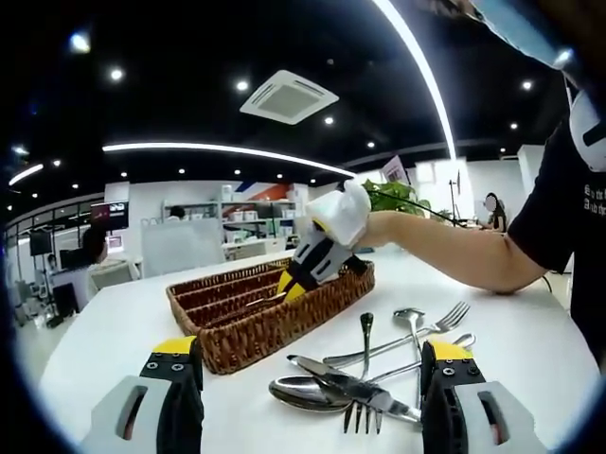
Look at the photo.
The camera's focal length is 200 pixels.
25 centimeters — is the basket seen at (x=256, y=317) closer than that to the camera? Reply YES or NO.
YES

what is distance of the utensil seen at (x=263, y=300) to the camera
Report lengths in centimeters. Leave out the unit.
29.6

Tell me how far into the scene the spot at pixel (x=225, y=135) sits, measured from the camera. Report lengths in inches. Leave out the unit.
114.8

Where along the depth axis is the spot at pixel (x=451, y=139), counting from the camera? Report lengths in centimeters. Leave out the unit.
295.6

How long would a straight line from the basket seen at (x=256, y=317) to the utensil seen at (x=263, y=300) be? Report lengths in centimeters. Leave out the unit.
11.2

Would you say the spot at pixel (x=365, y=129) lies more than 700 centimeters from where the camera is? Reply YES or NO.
NO

